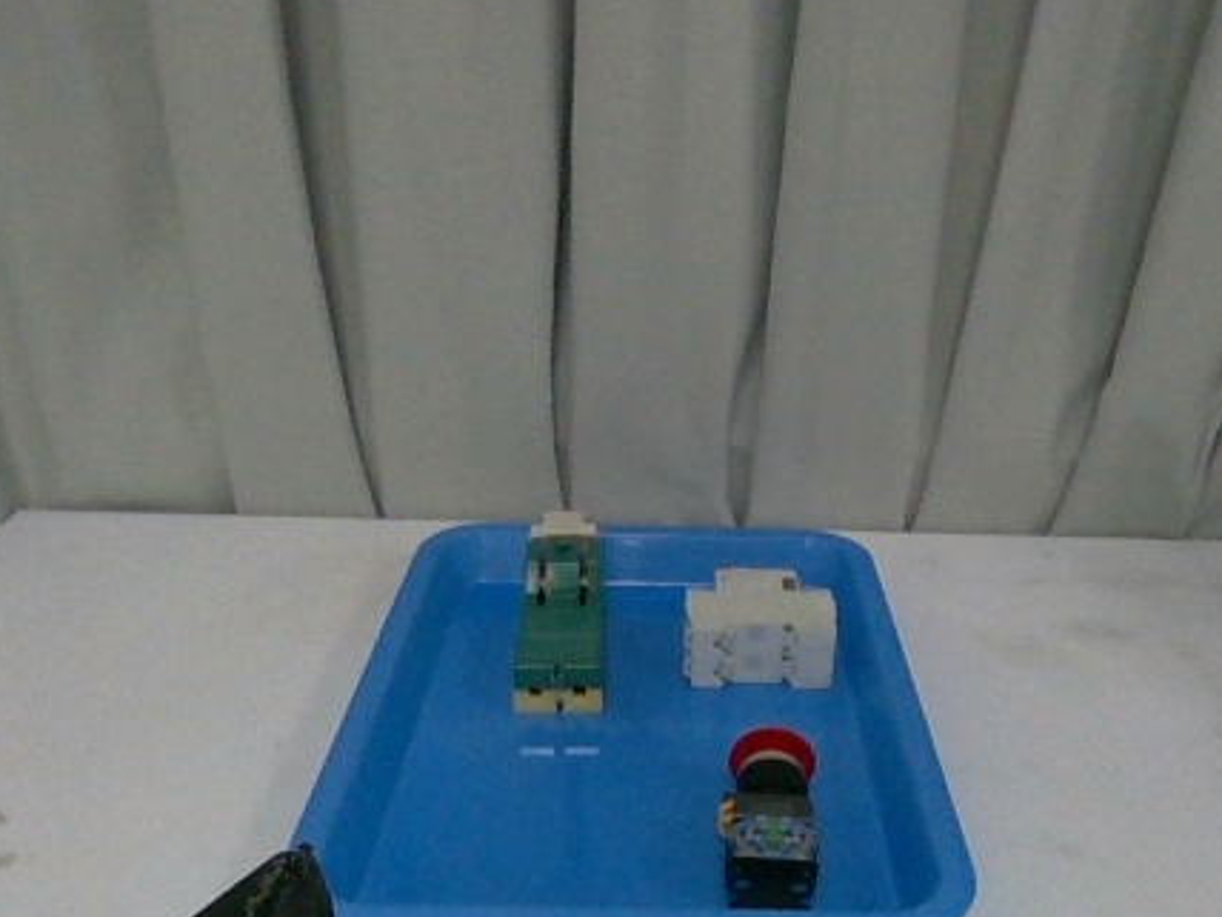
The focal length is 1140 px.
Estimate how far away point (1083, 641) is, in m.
0.65
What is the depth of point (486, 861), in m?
0.48
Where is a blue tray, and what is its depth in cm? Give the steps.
Location: (469, 818)
Endpoints: (339, 731), (930, 740)
Span in the image = sqrt((930 - 339)^2 + (740 - 731)^2) = 591 px
Real span: about 26.3 cm
Distance = focal length * real span / span in the image = 1140 * 26.3 / 591 = 50.7 cm
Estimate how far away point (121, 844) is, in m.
0.49
